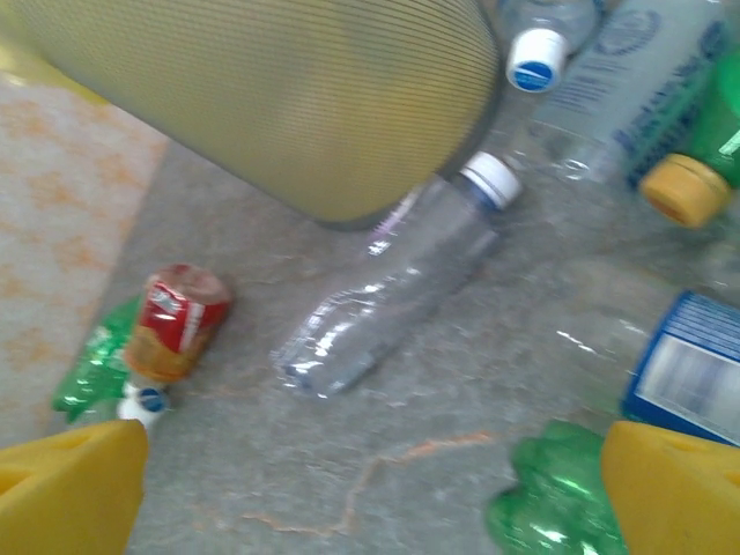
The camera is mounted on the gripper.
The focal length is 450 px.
Query: If every pixel's x is replaced by image width minus x, does the red-labelled bottle located at (175, 318) then sit to the left or right of the blue-labelled bottle located at (688, 370)?
Result: Right.
Query: Moving the crushed green bottle located at (555, 509) and the red-labelled bottle located at (175, 318) only sideways so that one eclipses the other as seen from the camera, which does the eclipsing, the crushed green bottle located at (555, 509) or the red-labelled bottle located at (175, 318)?
Result: The crushed green bottle.
Query: Which way would a fan aimed from the blue-labelled bottle located at (688, 370) at the crushed green bottle located at (555, 509) push the air, left or right as seen by the camera?
Result: Left.
Query: Suppose two grippers wait at opposite side edges of the image. Which one, right or left, has the longer reach to the crushed green bottle located at (555, 509)?
Result: Left.
Query: If the camera's view of one object were obstructed by the other after lining them up, which would be doing the obstructing, the red-labelled bottle located at (175, 318) or the crushed green bottle located at (555, 509)?
Result: The crushed green bottle.
